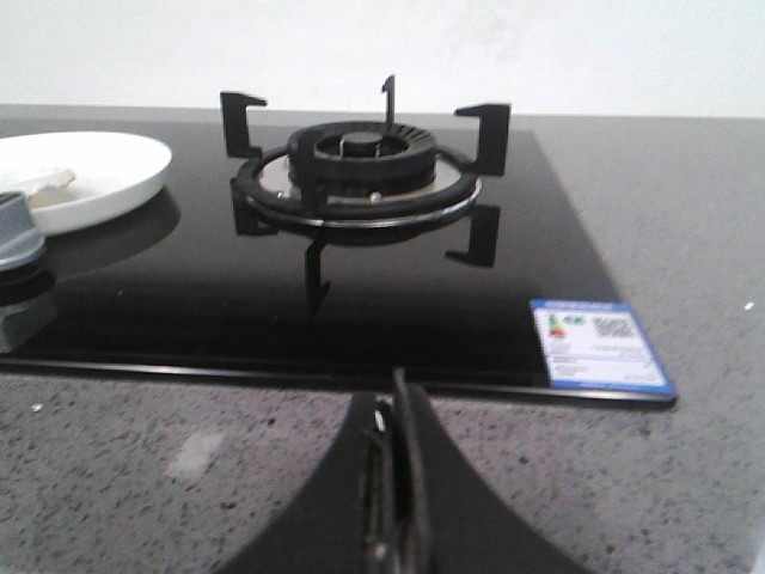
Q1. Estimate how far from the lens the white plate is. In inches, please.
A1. 17.8

